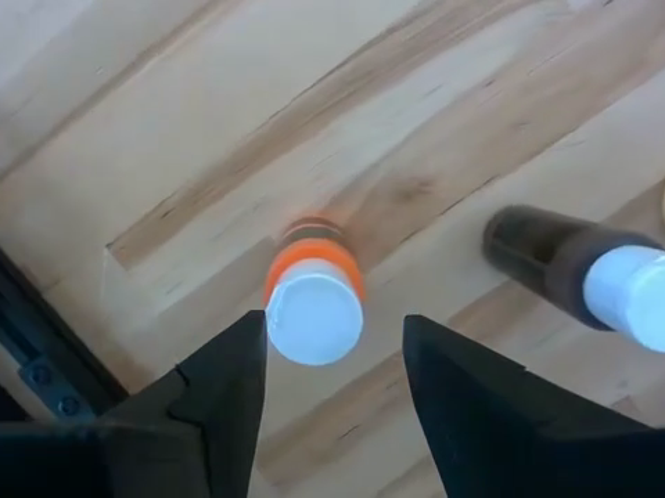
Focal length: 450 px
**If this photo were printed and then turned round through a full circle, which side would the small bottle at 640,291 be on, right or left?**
right

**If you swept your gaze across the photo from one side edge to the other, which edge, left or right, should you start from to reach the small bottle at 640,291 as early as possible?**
right

